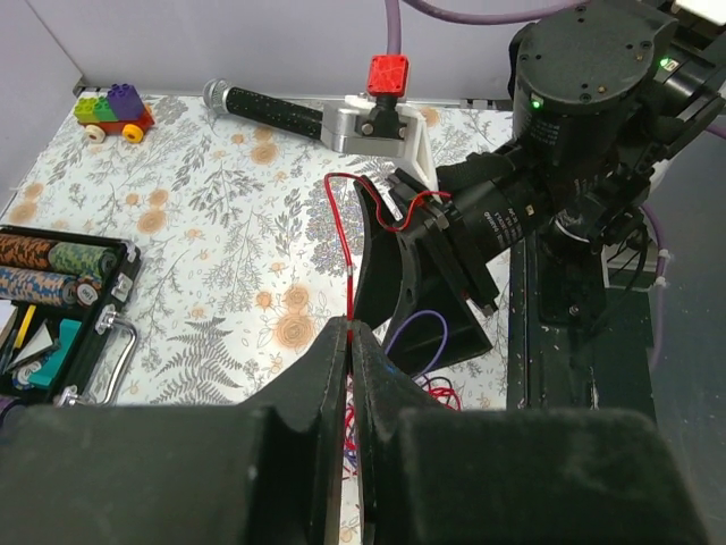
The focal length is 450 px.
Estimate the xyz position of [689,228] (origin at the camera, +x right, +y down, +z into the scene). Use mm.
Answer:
(397, -57, 520)

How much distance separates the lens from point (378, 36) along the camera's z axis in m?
0.63

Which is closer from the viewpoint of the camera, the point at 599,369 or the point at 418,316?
the point at 418,316

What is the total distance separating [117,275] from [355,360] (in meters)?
0.50

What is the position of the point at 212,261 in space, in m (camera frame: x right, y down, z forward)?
(-0.178, -0.019, 0.561)

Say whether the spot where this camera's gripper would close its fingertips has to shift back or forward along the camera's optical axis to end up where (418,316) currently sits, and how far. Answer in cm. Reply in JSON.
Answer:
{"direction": "forward", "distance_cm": 11.2}

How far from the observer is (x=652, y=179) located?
38.6 centimetres

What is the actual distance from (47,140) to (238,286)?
0.45 metres

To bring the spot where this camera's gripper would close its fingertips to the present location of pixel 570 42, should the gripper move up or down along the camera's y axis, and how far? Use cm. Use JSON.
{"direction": "up", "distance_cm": 12.7}

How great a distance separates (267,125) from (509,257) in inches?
15.78

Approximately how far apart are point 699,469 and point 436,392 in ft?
0.81

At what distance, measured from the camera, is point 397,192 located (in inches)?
10.21

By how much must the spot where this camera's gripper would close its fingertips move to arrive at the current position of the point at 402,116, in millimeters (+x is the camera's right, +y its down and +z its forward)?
(26, -101, 80)

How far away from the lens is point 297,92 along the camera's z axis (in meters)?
0.73

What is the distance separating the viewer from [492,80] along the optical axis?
0.66 m

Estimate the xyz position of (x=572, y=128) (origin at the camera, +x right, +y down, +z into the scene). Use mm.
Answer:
(105, -71, 213)

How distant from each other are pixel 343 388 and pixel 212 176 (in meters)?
0.59

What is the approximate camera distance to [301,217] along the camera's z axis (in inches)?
22.84

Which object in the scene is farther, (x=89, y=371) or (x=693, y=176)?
(x=693, y=176)

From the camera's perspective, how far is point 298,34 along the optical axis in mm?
641

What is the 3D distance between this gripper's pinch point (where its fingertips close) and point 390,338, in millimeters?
126

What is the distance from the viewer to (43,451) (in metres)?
0.03

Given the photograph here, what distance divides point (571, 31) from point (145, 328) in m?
0.51

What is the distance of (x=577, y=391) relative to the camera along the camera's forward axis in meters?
0.45

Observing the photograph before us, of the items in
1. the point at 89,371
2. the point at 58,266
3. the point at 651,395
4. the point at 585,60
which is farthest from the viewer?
the point at 58,266

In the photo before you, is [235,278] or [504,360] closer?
[504,360]

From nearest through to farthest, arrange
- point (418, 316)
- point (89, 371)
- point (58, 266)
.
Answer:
1. point (418, 316)
2. point (89, 371)
3. point (58, 266)
